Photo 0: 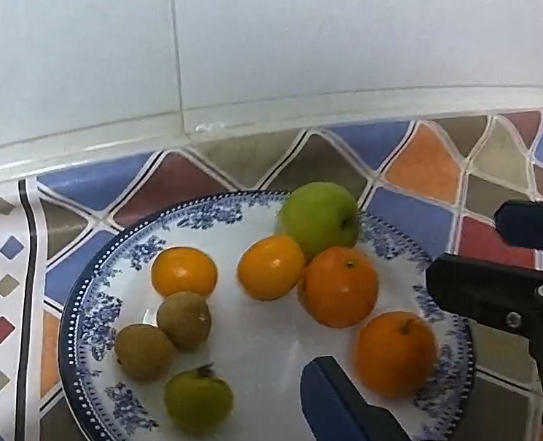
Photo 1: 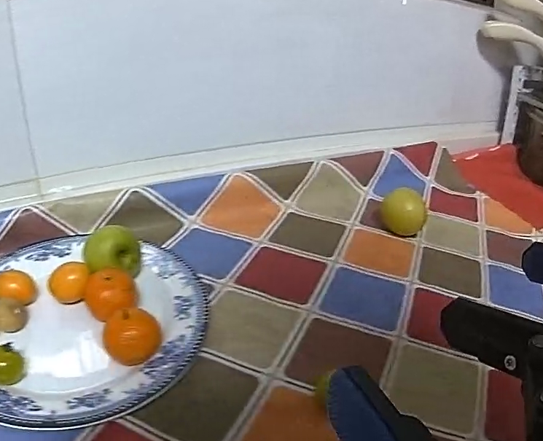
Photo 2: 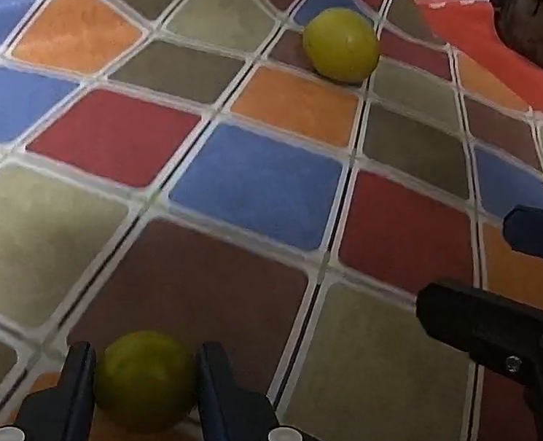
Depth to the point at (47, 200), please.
The point at (47, 200) sits about 17.0 cm away.
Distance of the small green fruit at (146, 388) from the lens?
9.9 cm or so.
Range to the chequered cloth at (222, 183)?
Somewhere near 19.9 cm.
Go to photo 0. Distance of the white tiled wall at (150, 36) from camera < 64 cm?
yes
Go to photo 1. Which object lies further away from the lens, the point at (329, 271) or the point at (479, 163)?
The point at (479, 163), by depth.
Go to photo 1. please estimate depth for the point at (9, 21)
32.0 cm, roughly.
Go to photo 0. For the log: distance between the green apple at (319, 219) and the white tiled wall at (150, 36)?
approx 16.0 cm
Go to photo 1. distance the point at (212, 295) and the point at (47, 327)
It comes to 13.6 cm.
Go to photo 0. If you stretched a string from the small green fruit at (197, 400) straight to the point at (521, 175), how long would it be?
About 39.3 cm, straight-line.
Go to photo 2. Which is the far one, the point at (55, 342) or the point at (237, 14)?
The point at (237, 14) is further away.
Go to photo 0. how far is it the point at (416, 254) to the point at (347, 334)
Somewhere around 7.6 cm.
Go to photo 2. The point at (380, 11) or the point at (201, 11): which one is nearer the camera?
The point at (201, 11) is nearer.
